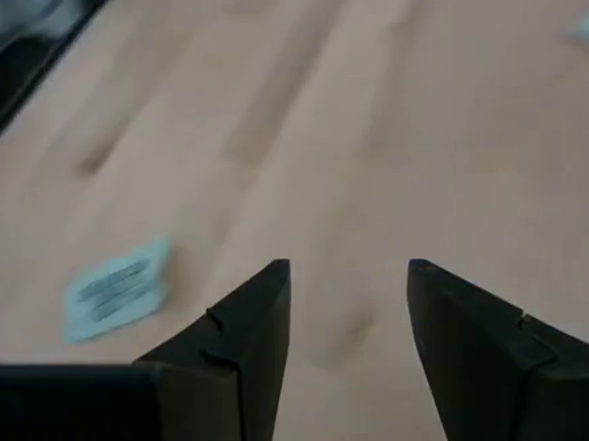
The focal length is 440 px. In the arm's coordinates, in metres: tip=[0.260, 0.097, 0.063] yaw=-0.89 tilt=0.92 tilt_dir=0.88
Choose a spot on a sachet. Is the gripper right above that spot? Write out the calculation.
Sachet: at (116, 287)
Where the gripper would land: (378, 340)
Error right in the picture ≈ -0.121 m
Error up in the picture ≈ 0.029 m
Picture right, in the arm's axes = (cos(yaw), sin(yaw)) = (cos(-0.89), sin(-0.89)) = (0.629, -0.777)
Picture up, in the arm's axes = (-sin(yaw), cos(yaw)) = (0.777, 0.629)
Move = error right · picture right + error up · picture up = -0.121 · (0.629, -0.777) + 0.029 · (0.777, 0.629) = (-0.054, 0.112) m
Target = tip + move = (0.260, 0.097) + (-0.054, 0.112) = (0.206, 0.209) m
Distance to move = √((-0.054)² + 0.112²) = 0.124 m
Lined up (within 0.02 m)? 0.124 ≥ 0.02, so no
